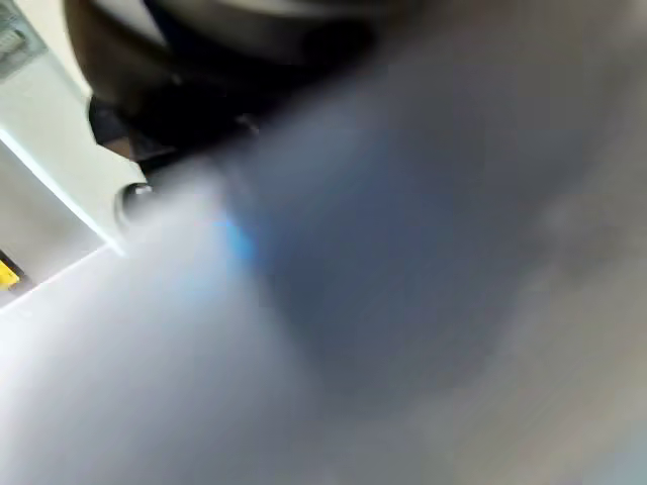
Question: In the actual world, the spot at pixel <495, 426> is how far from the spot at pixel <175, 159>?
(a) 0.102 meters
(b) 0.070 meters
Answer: a

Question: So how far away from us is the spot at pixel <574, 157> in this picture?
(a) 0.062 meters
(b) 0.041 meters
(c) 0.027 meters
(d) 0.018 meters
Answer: a

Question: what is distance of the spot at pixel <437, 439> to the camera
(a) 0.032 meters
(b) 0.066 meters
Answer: b

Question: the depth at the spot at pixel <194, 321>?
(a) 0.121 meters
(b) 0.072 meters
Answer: b

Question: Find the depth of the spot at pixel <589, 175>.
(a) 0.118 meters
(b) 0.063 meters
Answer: b

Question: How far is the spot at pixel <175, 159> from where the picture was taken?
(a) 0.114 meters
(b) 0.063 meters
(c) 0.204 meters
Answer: b

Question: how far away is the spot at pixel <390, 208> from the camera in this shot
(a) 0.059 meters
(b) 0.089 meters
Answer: a

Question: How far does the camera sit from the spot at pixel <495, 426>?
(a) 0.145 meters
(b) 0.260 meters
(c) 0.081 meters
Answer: c

